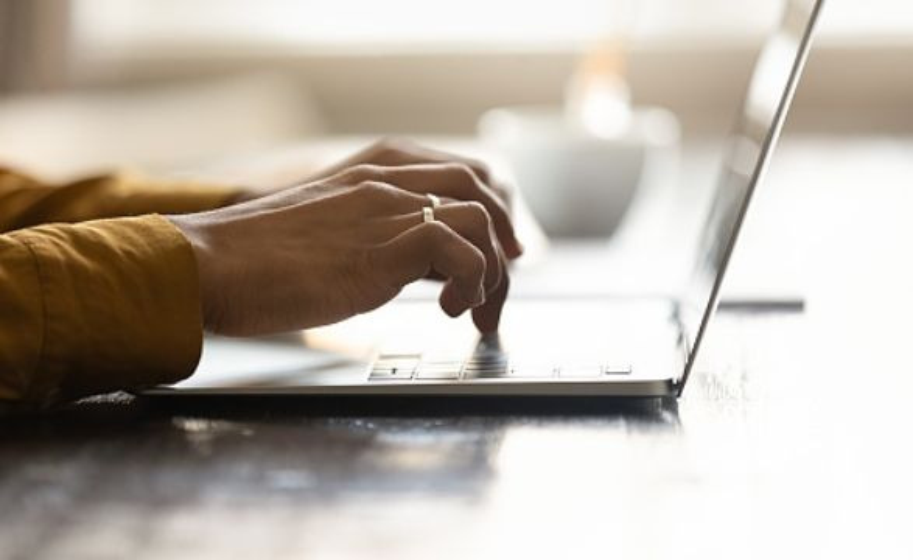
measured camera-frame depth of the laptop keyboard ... 96.1 centimetres.
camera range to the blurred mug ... 152.4 centimetres.
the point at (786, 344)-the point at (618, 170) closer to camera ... The point at (786, 344).
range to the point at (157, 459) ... 87.4 centimetres.
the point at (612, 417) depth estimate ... 91.8 centimetres.
